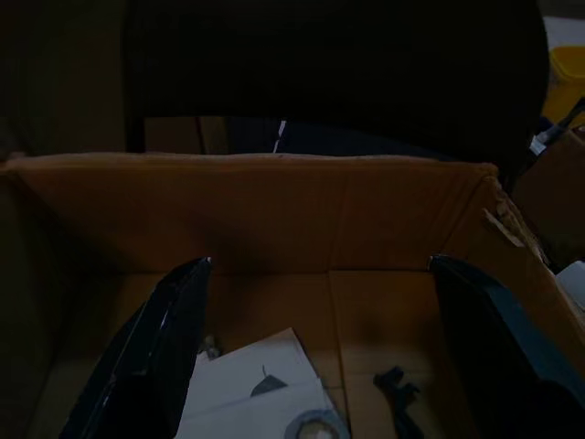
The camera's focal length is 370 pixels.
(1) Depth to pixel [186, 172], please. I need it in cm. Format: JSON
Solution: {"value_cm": 32.4}
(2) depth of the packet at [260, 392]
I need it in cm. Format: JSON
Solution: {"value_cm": 33.3}
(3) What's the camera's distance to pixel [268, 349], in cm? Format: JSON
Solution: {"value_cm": 36.8}
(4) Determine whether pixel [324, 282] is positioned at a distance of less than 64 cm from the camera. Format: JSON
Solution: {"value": true}
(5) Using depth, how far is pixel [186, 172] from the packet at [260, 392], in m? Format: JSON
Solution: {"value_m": 0.207}
